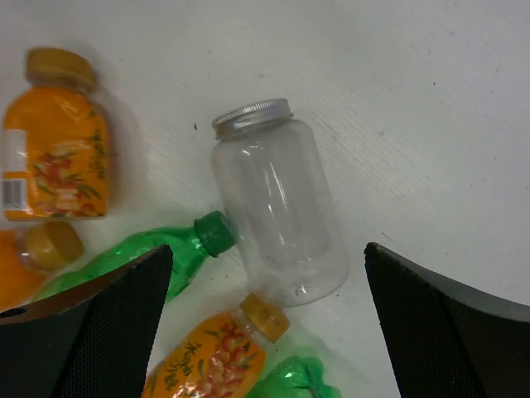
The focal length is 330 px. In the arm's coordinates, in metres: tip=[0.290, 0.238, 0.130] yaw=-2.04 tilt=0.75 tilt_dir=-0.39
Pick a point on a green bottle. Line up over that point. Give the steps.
Green bottle: pixel (194, 244)
Going straight down, the gripper lands at: (277, 217)
Error right in the picture ~ -0.060 m
Error up in the picture ~ -0.023 m
Picture right, in the arm's axes = (cos(yaw), sin(yaw)) = (cos(-2.04), sin(-2.04)) = (-0.452, -0.892)
Picture up, in the arm's axes = (-sin(yaw), cos(yaw)) = (0.892, -0.452)
Move = error right * picture right + error up * picture up = -0.060 * (-0.452, -0.892) + (-0.023) * (0.892, -0.452) = (0.007, 0.064) m
New position = tip + move = (0.290, 0.238) + (0.007, 0.064) = (0.297, 0.302) m
Length of the move = sqrt(0.007**2 + 0.064**2) = 0.064 m
Lined up to begin with (within 0.02 m)? 0.064 >= 0.02, so no
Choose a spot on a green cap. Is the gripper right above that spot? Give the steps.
Green cap: pixel (212, 228)
Going straight down, the gripper lands at: (277, 217)
Error right in the picture ~ -0.046 m
Error up in the picture ~ -0.010 m
Picture right, in the arm's axes = (cos(yaw), sin(yaw)) = (cos(-2.04), sin(-2.04)) = (-0.452, -0.892)
Picture up, in the arm's axes = (-sin(yaw), cos(yaw)) = (0.892, -0.452)
Move = error right * picture right + error up * picture up = -0.046 * (-0.452, -0.892) + (-0.010) * (0.892, -0.452) = (0.012, 0.046) m
New position = tip + move = (0.290, 0.238) + (0.012, 0.046) = (0.302, 0.284) m
Length of the move = sqrt(0.012**2 + 0.046**2) = 0.048 m
Lined up (within 0.02 m)? 0.048 >= 0.02, so no
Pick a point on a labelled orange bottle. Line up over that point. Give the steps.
Labelled orange bottle: pixel (36, 252)
Going straight down, the gripper lands at: (277, 217)
Error right in the picture ~ -0.178 m
Error up in the picture ~ -0.029 m
Picture right, in the arm's axes = (cos(yaw), sin(yaw)) = (cos(-2.04), sin(-2.04)) = (-0.452, -0.892)
Picture up, in the arm's axes = (-sin(yaw), cos(yaw)) = (0.892, -0.452)
Move = error right * picture right + error up * picture up = -0.178 * (-0.452, -0.892) + (-0.029) * (0.892, -0.452) = (0.055, 0.172) m
New position = tip + move = (0.290, 0.238) + (0.055, 0.172) = (0.345, 0.410) m
Length of the move = sqrt(0.055**2 + 0.172**2) = 0.181 m
Lined up to begin with (within 0.02 m)? 0.181 >= 0.02, so no
